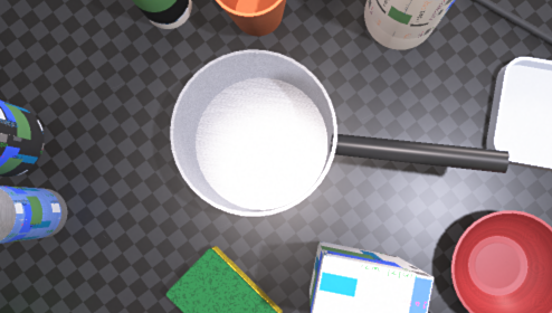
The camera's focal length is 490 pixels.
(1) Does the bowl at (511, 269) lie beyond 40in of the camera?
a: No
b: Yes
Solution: a: No
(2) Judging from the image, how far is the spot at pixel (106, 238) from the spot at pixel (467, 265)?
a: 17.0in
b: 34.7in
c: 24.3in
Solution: a: 17.0in
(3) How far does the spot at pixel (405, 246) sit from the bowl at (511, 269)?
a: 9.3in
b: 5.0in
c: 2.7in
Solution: b: 5.0in
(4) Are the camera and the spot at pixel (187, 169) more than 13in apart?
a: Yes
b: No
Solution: a: Yes
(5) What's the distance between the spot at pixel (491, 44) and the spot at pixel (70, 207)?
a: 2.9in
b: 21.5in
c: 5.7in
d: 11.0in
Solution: b: 21.5in
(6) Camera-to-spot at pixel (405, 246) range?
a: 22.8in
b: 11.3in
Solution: a: 22.8in
